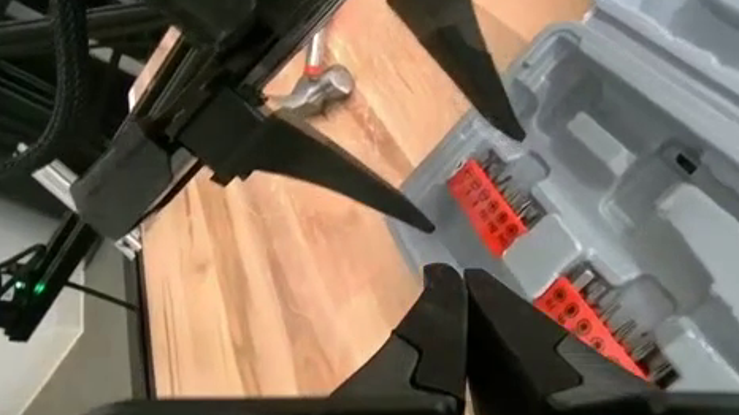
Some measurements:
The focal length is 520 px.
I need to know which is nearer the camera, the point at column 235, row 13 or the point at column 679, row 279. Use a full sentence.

Comparing the point at column 235, row 13 and the point at column 679, row 279, the smaller distance from the camera belongs to the point at column 235, row 13.

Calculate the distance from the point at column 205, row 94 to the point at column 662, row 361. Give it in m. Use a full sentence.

The distance separating the point at column 205, row 94 and the point at column 662, row 361 is roughly 0.163 metres.

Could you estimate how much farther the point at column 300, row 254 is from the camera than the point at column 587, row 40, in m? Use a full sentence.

How much farther the point at column 300, row 254 is than the point at column 587, row 40 from the camera: 0.137 metres.

